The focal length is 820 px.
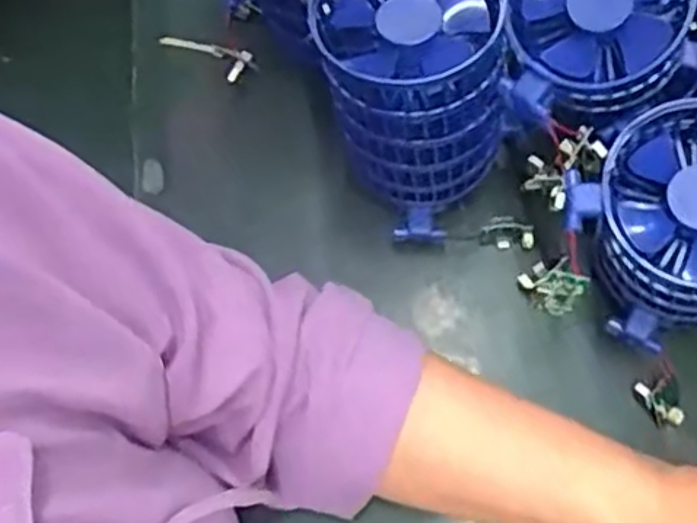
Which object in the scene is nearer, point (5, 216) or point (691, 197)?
point (5, 216)

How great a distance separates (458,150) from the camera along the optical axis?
0.40 m

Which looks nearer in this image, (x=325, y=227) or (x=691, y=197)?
(x=691, y=197)

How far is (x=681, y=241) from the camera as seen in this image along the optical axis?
361 millimetres

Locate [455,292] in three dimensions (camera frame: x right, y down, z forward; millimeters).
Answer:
(64, 16, 476)

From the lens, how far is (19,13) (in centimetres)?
141.2

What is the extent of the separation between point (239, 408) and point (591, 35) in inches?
9.09

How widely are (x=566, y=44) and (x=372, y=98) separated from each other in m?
0.10

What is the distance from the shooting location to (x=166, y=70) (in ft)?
1.80

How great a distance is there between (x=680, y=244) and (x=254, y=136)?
0.892 ft

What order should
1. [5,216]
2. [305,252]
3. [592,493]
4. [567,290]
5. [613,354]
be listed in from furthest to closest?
[305,252] → [613,354] → [567,290] → [592,493] → [5,216]

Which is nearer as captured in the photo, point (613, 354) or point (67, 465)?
point (67, 465)

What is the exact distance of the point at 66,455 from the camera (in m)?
0.26

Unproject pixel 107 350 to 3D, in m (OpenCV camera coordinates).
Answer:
(-0.073, 0.026, 0.271)

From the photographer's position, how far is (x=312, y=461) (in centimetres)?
39.7

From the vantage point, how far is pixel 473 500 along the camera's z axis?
1.244ft

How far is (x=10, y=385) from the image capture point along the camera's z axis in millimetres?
239

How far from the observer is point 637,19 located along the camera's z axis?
14.43 inches

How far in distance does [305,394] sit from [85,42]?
49.55 inches

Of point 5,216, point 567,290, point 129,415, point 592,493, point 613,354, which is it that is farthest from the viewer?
point 613,354

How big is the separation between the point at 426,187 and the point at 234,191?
140 mm

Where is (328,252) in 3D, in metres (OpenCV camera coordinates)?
(-0.010, -0.007, 0.502)

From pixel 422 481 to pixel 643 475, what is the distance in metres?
0.10
